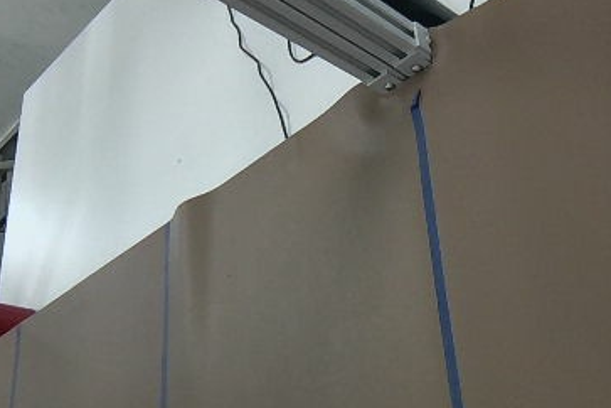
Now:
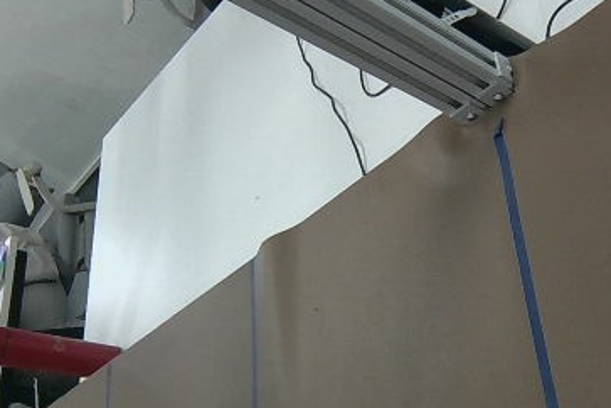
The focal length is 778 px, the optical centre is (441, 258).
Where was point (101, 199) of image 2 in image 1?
[20, 157]
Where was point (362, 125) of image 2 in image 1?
[287, 91]
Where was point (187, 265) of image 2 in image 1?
[105, 227]
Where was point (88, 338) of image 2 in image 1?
[1, 299]
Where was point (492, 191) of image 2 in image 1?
[406, 161]
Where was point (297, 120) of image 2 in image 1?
[222, 83]
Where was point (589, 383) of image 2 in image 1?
[489, 354]
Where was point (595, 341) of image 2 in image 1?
[496, 313]
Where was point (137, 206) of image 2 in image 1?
[56, 165]
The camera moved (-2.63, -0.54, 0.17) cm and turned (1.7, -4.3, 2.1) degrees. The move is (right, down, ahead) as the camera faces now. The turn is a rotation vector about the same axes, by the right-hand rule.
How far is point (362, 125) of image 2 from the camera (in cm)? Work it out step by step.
Match in image 1: (287, 91)
Lens distortion: small
Corrected for the turn = (287, 91) rotated by (-1.7, 4.3, -2.1) degrees = (342, 121)
Shift in x = 342 - 362 = -20 px
Pixels from centre = 342 - 441 = -99 px
Depth = (focal length × move right - pixels from centre × move ahead) / shift = (778 × (-2.63) - (-99) × 0.17) / (-20) = (-2046.14 - (-16.83)) / (-20) = -2029.31 / (-20) = 101.5 cm
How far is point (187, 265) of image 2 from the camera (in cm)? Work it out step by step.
Match in image 1: (105, 227)
Lens distortion: small
Corrected for the turn = (105, 227) rotated by (-1.7, 4.3, -2.1) degrees = (172, 262)
Shift in x = 172 - 187 = -15 px
Pixels from centre = 172 - 441 = -269 px
Depth = (focal length × move right - pixels from centre × move ahead) / shift = (778 × (-2.63) - (-269) × 0.17) / (-15) = (-2046.14 - (-45.73)) / (-15) = -2000.41 / (-15) = 133.4 cm
